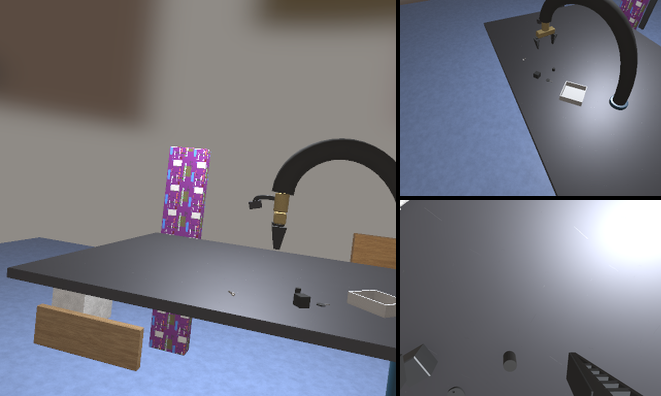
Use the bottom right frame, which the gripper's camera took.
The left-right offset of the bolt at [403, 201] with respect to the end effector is 9 centimeters left.
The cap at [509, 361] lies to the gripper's right.
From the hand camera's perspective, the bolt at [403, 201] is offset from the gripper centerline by 11 centimeters up.
